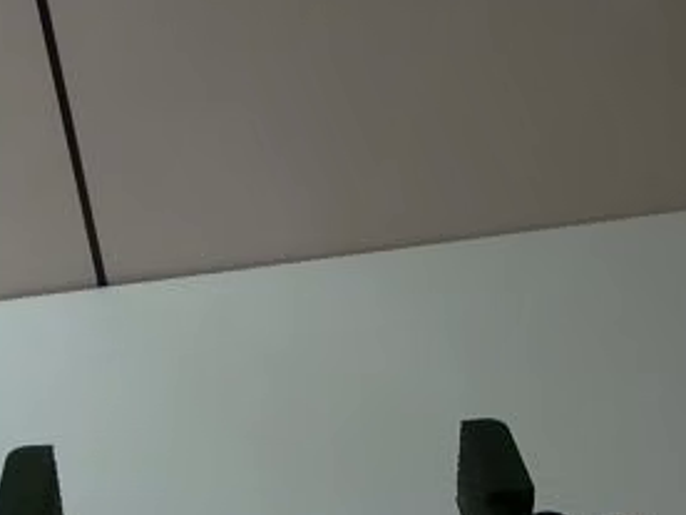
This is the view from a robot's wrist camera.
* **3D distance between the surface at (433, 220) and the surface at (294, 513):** 16.6cm
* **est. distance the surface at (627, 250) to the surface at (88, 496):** 27.2cm
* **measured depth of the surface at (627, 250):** 48.2cm
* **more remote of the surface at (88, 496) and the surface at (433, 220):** the surface at (433, 220)
